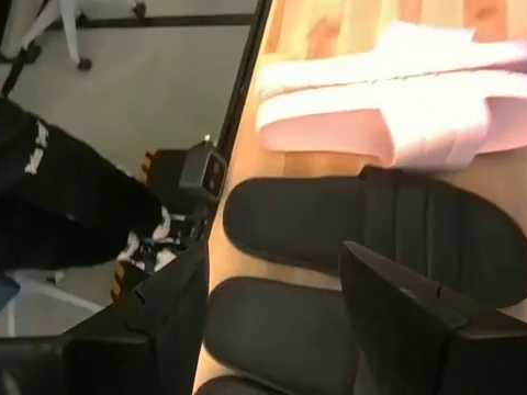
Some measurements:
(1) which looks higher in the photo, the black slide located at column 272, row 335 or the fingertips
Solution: In the photo, the fingertips appear higher than the black slide located at column 272, row 335.
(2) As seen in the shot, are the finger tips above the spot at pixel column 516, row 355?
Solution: Yes.
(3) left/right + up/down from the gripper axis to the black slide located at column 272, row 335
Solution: It's 0.4in to the right and 6.4in down in the gripper's frame.
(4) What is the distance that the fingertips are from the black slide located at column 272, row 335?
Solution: The gap is 8.7in.
